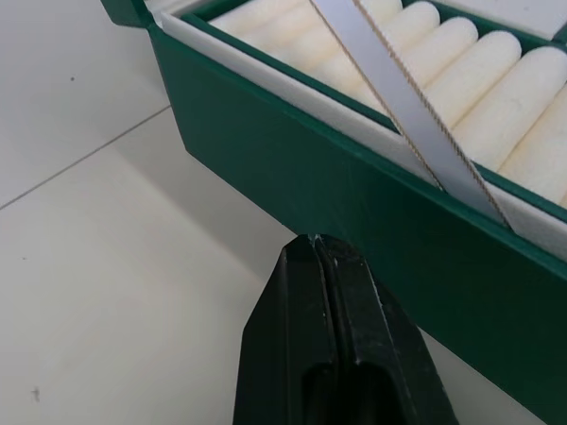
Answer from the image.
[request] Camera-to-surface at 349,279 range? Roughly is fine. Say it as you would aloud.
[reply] three inches
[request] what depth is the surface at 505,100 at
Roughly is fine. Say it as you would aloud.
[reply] four inches
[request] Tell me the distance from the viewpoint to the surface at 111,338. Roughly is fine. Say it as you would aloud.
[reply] five inches
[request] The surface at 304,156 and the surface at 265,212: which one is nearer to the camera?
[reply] the surface at 304,156
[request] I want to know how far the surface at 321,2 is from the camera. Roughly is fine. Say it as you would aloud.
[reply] three inches
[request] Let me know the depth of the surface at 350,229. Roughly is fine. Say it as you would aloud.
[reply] four inches
